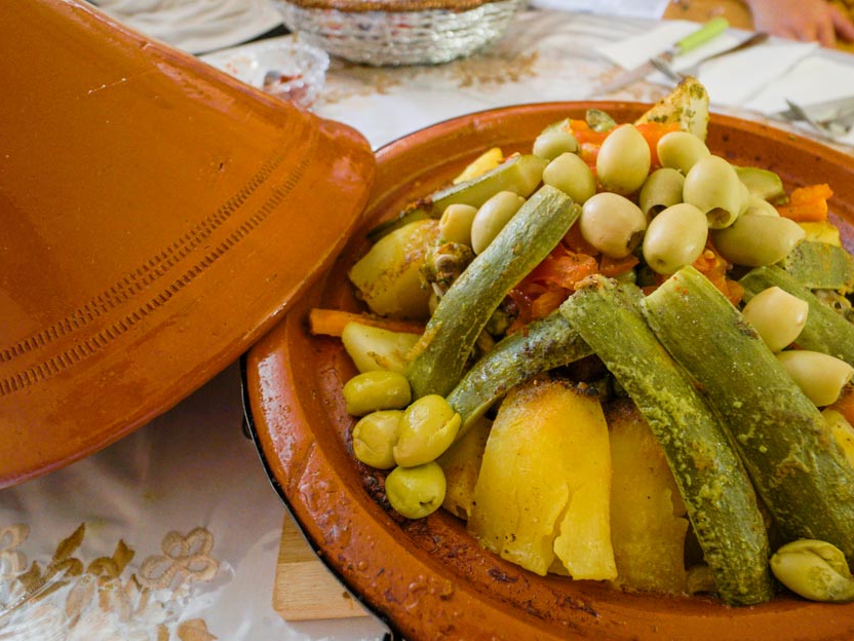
A gripper closing on the potato chunk located at (546,483) needs an opening of about 1.7 inches.
In camera coordinates, the green olive located at (816,571) has a depth of 8.8 inches.
